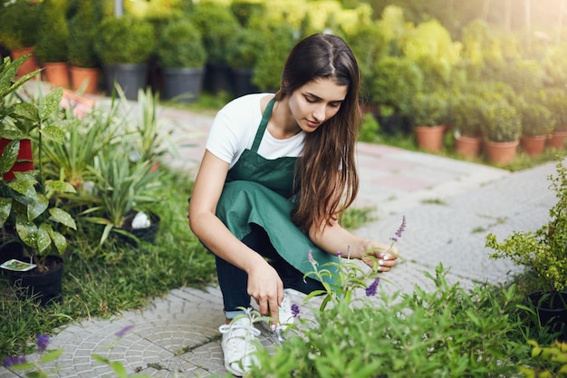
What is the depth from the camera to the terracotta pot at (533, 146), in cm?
586.3
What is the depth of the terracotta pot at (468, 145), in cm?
575.8
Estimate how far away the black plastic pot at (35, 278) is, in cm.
250.4
